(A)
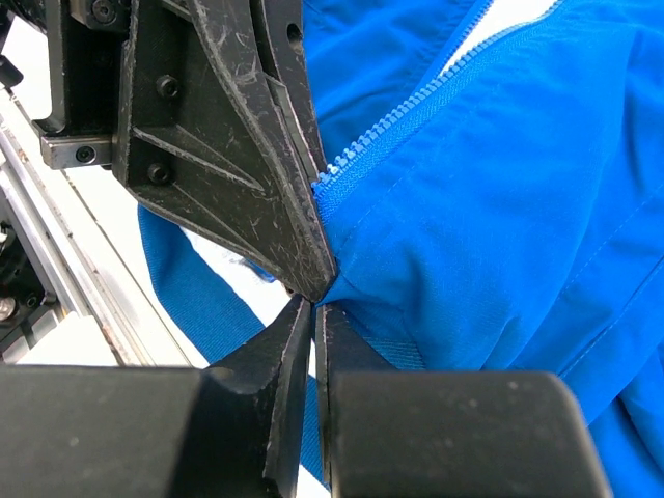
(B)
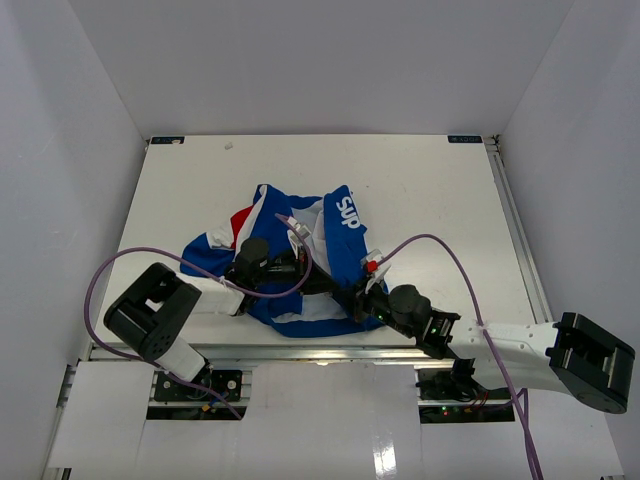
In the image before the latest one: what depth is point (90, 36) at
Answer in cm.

12.3 cm

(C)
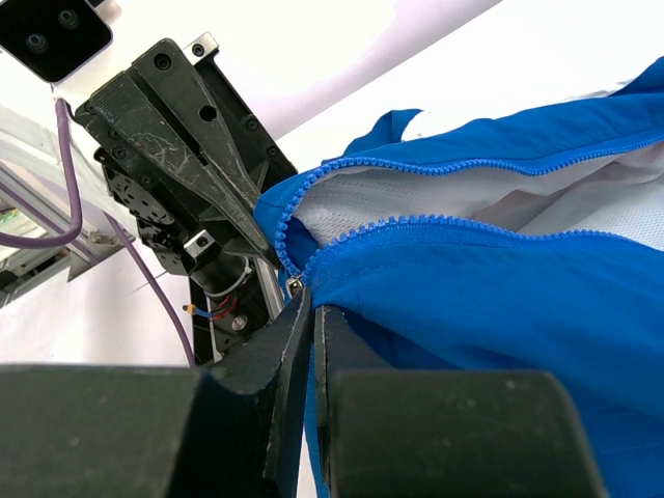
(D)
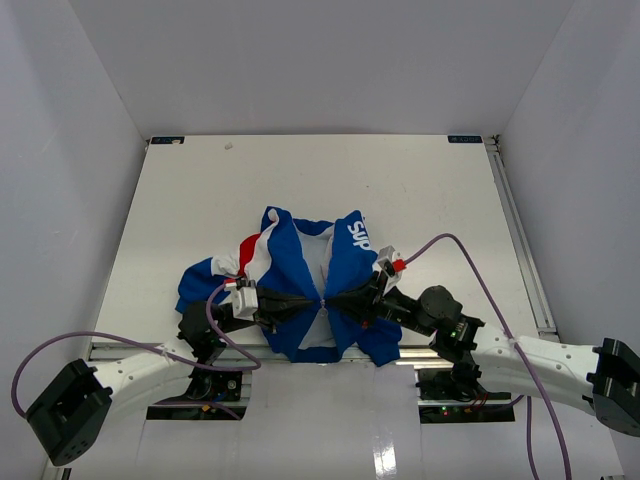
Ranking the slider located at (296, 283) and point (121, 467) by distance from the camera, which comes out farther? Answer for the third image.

The slider located at (296, 283)

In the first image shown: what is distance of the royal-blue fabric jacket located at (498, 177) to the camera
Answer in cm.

14.1 cm

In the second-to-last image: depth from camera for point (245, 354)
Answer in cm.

8.7 cm

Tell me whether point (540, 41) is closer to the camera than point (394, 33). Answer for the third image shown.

Yes

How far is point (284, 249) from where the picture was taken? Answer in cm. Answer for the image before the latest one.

15.3 cm

